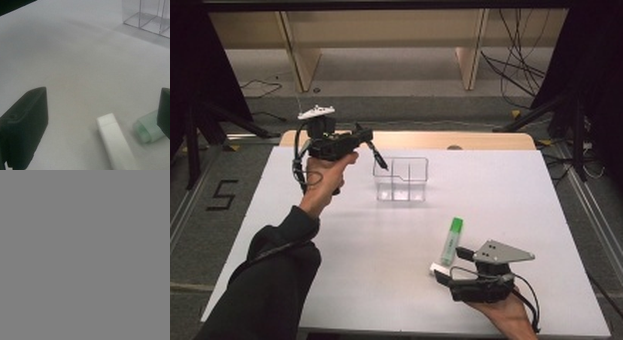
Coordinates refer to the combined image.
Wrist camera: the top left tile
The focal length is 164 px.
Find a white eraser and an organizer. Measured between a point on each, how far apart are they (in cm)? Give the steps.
White eraser: at (114, 142), depth ≈ 14.4 cm
Organizer: at (165, 14), depth ≈ 24.7 cm
Offset in the image plane ≈ 18.4 cm
Depth offset = 24.7 - 14.4 = 10.3 cm
Straight-line distance = √(offset in the image plane² + depth offset²) = √(18.4² + 10.3²) = 21.1 cm
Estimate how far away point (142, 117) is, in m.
0.165
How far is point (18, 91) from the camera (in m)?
0.240
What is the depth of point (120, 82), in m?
0.219
